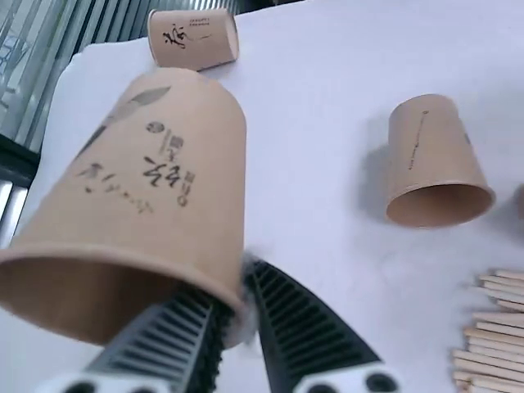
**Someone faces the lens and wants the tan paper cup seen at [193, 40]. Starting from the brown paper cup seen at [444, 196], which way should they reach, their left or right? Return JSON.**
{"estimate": "right"}

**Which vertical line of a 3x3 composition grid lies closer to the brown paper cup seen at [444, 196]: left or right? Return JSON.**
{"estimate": "right"}

